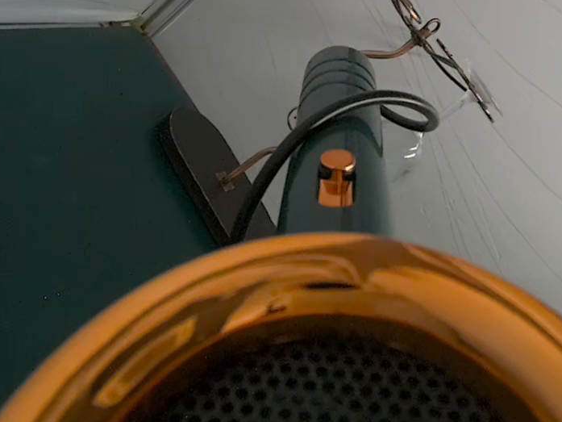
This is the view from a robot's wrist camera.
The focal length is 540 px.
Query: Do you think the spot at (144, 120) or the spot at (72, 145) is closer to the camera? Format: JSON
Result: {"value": "spot at (72, 145)"}
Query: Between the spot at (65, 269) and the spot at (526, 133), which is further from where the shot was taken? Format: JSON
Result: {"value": "spot at (526, 133)"}
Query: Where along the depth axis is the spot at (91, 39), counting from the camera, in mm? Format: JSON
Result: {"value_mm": 659}
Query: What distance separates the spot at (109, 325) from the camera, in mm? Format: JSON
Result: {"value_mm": 73}
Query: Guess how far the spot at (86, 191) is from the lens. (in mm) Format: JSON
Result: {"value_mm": 536}
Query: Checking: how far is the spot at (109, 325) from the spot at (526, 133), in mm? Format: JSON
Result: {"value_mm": 753}
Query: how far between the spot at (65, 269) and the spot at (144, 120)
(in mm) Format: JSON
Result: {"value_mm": 242}
